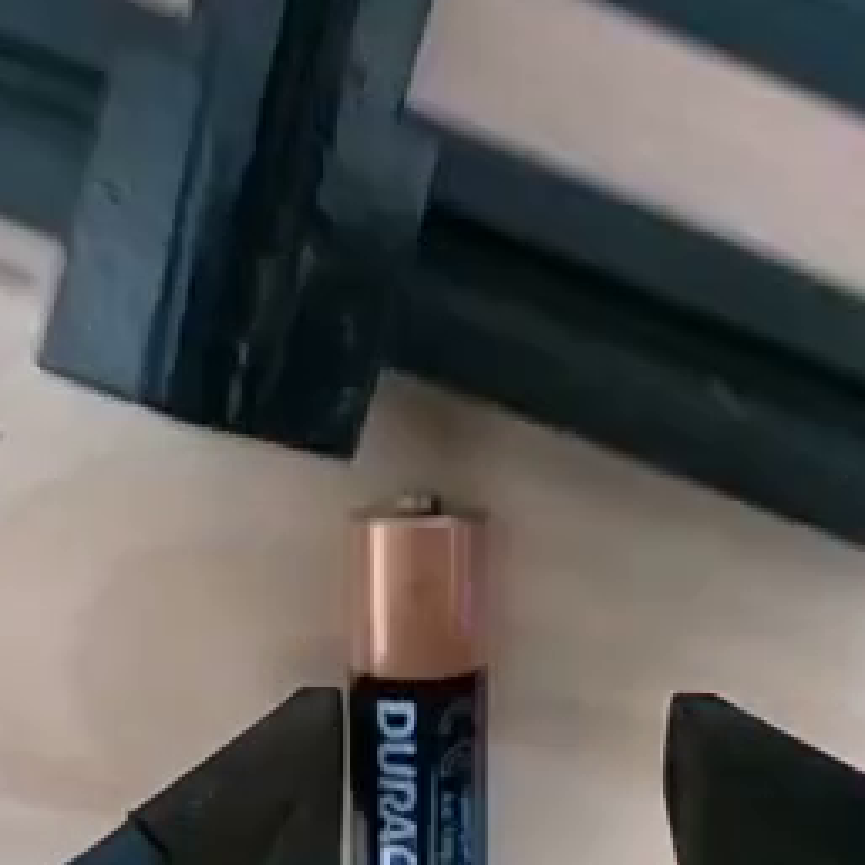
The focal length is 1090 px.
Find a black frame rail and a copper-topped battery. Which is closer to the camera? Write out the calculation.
Black frame rail: at (314, 244), depth ≈ 8.4 cm
Copper-topped battery: at (419, 540), depth ≈ 10.6 cm
Depths: 8.4 < 10.6
Closer: black frame rail
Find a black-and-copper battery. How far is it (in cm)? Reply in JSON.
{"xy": [419, 833], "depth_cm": 10.9}
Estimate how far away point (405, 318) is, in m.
0.105
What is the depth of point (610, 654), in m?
0.119
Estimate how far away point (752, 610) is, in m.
0.119
